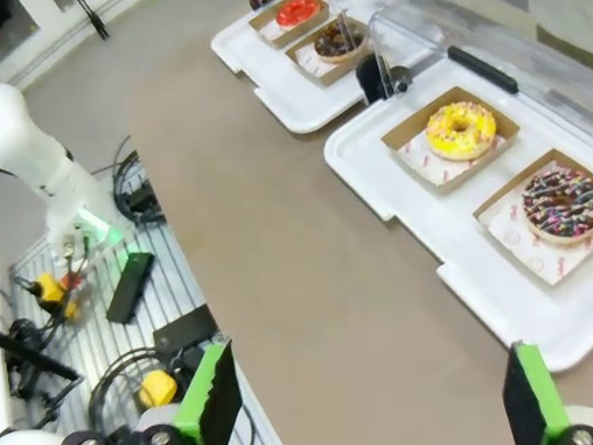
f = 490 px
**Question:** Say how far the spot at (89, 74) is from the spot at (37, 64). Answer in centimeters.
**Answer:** 89.7 cm

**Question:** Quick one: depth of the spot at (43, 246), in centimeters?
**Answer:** 114.6 cm

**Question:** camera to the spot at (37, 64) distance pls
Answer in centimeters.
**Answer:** 377.4 cm

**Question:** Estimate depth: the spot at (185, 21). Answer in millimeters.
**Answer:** 3174 mm

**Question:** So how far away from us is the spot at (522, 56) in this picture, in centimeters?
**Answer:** 43.7 cm

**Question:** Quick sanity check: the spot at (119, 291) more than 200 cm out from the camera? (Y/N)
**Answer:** N

